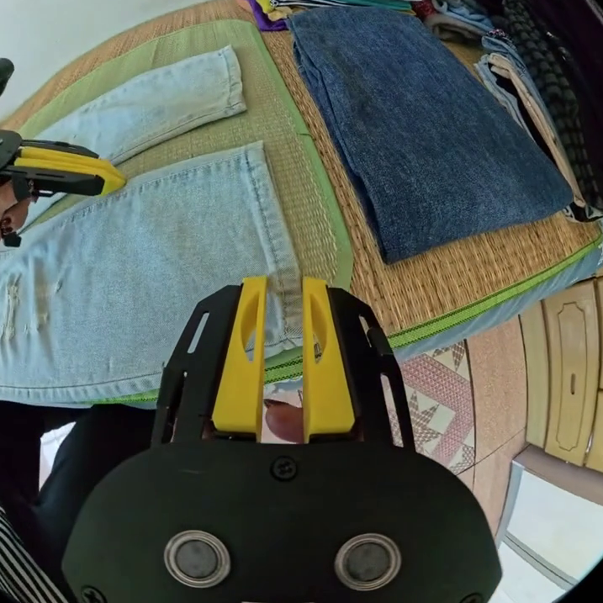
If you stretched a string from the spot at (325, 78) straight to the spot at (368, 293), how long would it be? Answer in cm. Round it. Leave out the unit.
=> 22
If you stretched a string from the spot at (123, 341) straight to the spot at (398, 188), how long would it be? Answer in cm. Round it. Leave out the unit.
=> 27
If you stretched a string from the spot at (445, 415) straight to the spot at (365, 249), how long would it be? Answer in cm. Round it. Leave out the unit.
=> 88
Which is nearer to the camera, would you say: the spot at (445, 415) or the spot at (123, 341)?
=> spot at (123, 341)
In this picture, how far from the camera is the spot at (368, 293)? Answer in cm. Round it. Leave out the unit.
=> 19
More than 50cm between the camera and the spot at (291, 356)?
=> no
